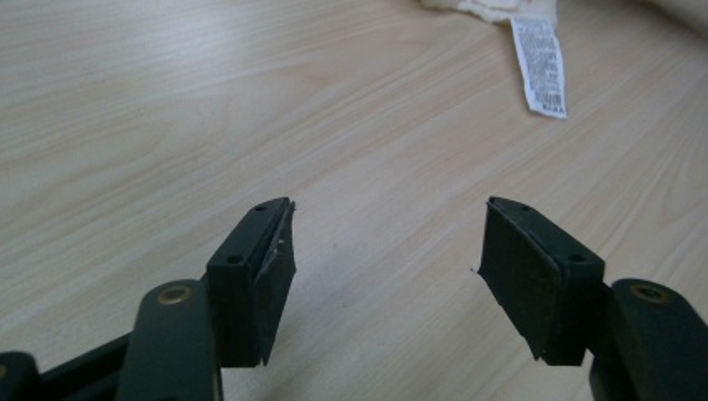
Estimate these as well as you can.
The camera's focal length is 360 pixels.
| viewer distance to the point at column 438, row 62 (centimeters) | 22.4 |
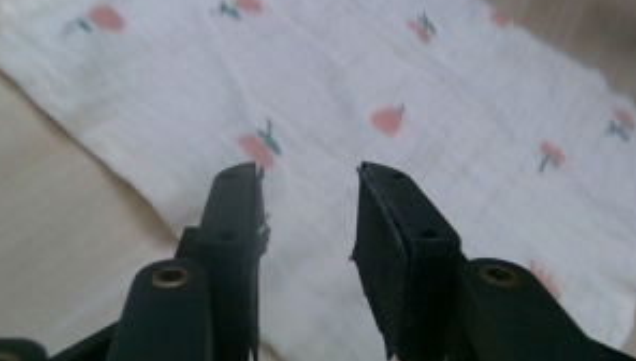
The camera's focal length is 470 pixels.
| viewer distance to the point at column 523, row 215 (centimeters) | 22.9 |
